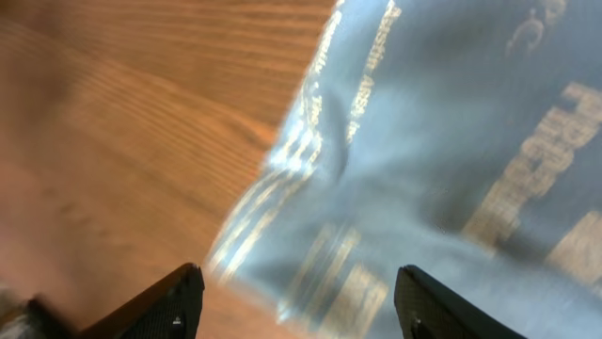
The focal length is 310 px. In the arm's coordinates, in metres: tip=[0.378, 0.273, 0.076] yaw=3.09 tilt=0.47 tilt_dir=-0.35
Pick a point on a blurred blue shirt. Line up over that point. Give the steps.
Blurred blue shirt: pixel (442, 112)
Where the gripper would land: (364, 193)
Offset right in the picture ≈ 0.034 m
Offset up in the picture ≈ 0.045 m
Picture right, in the arm's axes = (cos(yaw), sin(yaw)) = (cos(3.09), sin(3.09)) = (-0.999, 0.052)
Picture up, in the arm's axes = (-sin(yaw), cos(yaw)) = (-0.052, -0.999)
Move = offset right × picture right + offset up × picture up = 0.034 × (-0.999, 0.052) + 0.045 × (-0.052, -0.999) = (-0.036, -0.043) m
New position = tip + move = (0.378, 0.273) + (-0.036, -0.043) = (0.342, 0.230) m
Distance to move = √((-0.036)² + (-0.043)²) = 0.056 m
Lined up already (within 0.02 m)? 0.056 ≥ 0.02, so no
